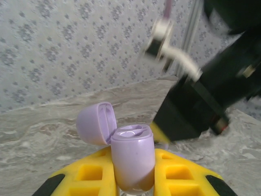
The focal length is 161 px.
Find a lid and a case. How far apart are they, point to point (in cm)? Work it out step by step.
Lid: at (96, 122), depth ≈ 6.9 cm
Case: at (130, 142), depth ≈ 6.6 cm
Difference in the image plane ≈ 1.7 cm
Depth difference = 6.9 − 6.6 = 0.3 cm
Straight-line distance = √(difference in the image plane² + depth difference²) = √(1.7² + 0.3²) = 1.7 cm
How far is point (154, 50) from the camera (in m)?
0.181
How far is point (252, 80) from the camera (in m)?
0.154
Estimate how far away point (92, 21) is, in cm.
54.0
